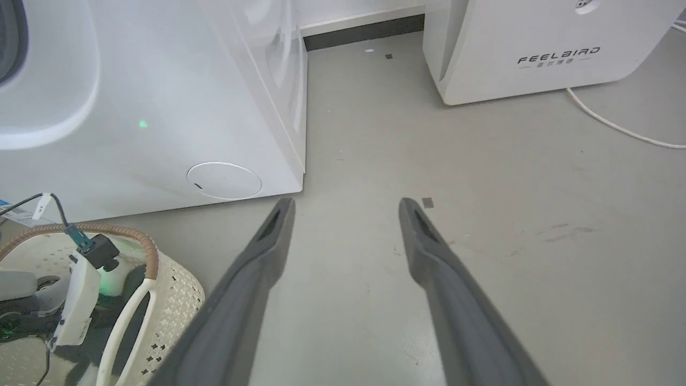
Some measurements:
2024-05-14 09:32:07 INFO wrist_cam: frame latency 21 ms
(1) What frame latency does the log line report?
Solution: 21 ms
(2) Estimate the true distance between the basket at column 177, row 292 and the washing machine at column 161, row 107.
Solution: 232 millimeters.
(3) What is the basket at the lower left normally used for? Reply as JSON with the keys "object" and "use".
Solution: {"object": "basket", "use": "holding and carrying things"}
(4) Check which of the point at column 568, row 158 and the washing machine at column 161, row 107 is farther from the camera.
Solution: The point at column 568, row 158.
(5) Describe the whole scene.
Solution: Two grey gripper fingers point out over a plain grey floor that has a few small marks on it. A large white machine stands at the left with a basket of mixed items and cables in front of it. A white unit with dark lettering stands at the upper right, with a white cable on the floor beside it.
(6) Work out which of the basket at column 177, row 292 and the white FEELBIRD appliance at column 536, row 53 is closer to the camera.
Solution: The basket.
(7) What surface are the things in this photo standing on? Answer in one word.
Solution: Floor
